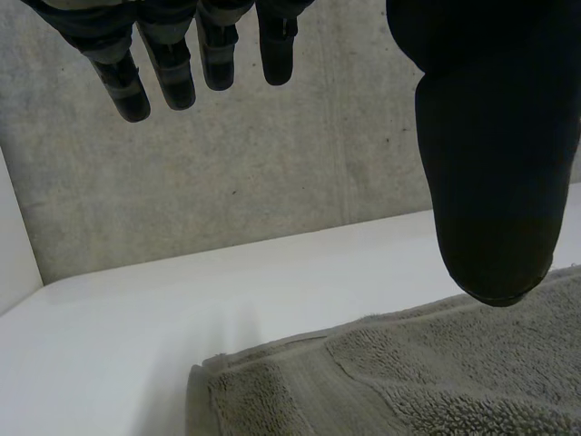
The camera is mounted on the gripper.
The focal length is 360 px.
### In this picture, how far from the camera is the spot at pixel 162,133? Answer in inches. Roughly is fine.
23 inches

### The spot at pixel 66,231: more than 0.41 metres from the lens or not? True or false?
True

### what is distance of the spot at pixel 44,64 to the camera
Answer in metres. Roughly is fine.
0.53 metres

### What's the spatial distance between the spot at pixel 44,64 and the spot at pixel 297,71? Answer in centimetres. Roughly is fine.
39 centimetres

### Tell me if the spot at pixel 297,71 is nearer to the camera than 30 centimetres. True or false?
False

